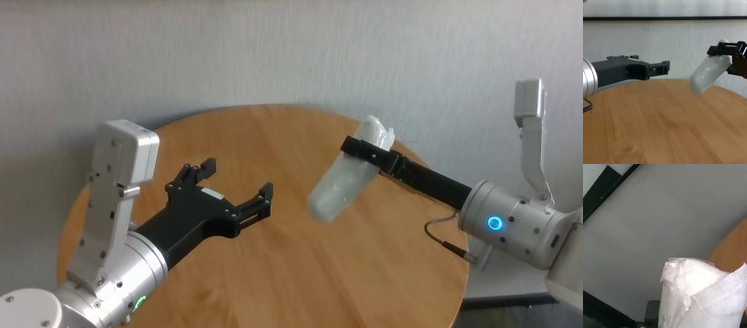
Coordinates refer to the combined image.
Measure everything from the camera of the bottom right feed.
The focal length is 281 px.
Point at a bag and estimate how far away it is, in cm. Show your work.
Location: (699, 310)
Opposite edges: (659, 311), (741, 316)
Size in the image = √((741 − 659)² + (316 − 311)²) = 82 px
Physical size ≈ 4.0 cm
Depth = focal length × physical size / size in the image = 281 × 4.0 / 82 = 13.7 cm
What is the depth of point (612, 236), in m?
1.124
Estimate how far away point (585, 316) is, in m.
2.403
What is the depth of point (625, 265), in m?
1.356
